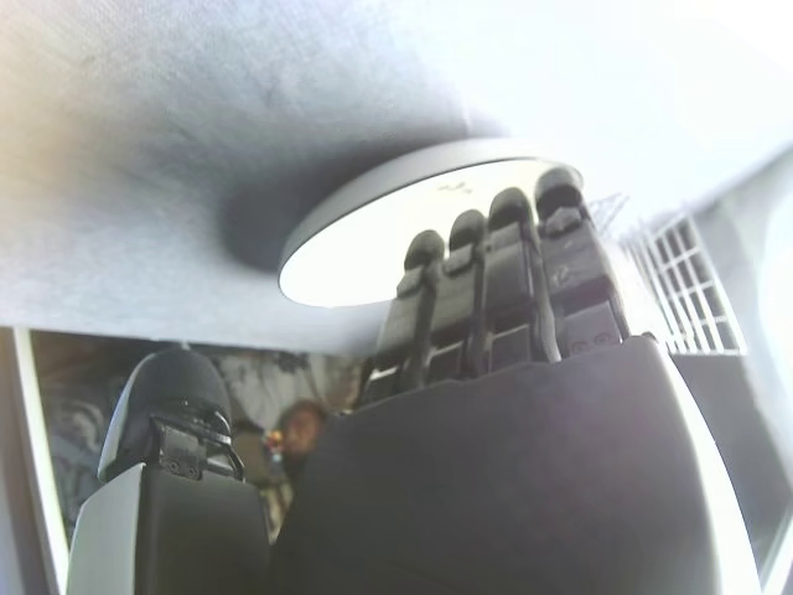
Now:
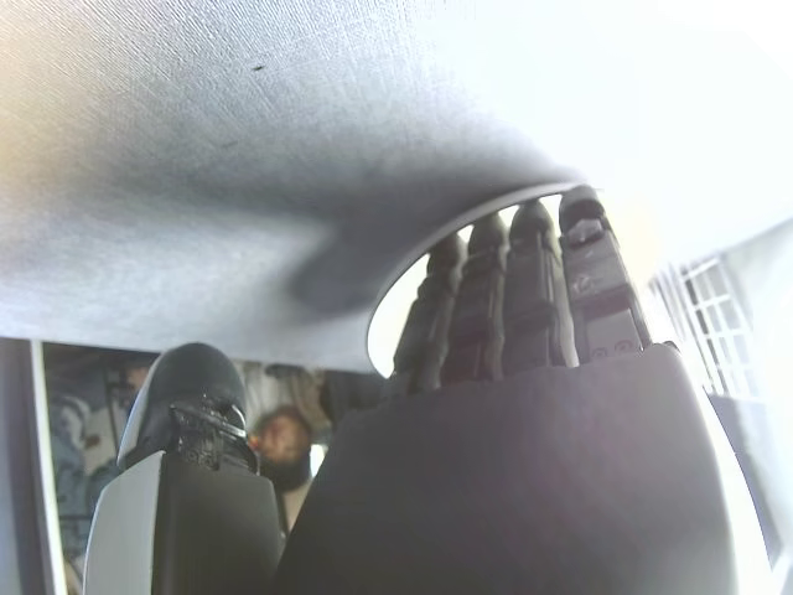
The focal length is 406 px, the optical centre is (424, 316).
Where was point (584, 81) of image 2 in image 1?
out of view
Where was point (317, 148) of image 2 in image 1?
[192, 62]
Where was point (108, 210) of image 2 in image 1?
out of view
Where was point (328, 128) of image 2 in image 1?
[195, 34]
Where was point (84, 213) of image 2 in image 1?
out of view
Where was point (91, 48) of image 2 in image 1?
out of view
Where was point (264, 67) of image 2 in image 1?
out of view
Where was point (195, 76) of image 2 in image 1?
out of view
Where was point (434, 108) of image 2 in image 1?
[310, 1]
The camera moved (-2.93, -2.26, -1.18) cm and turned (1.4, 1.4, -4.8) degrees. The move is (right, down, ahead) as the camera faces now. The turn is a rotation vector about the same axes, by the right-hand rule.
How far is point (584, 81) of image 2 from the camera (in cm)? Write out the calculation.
Match in image 1: out of view, so can't triangulate
Estimated depth ≈ 12.8 cm
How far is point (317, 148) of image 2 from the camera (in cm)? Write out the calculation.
Match in image 1: (192, 62)
Lens distortion: small
Corrected for the turn = (192, 62) rotated by (-1.4, -1.4, 4.8) degrees = (204, 53)
Disparity in x = 204 - 317 = -113 px
Pixels from centre = 204 - 424 = -220 px
Depth = (focal length * move right - pixels from centre * move ahead) / disparity = (406 * (-2.93) - (-220) * (-1.18)) / (-113) = (-1189.58 - 259.6) / (-113) = -1449.18 / (-113) = 12.8 cm
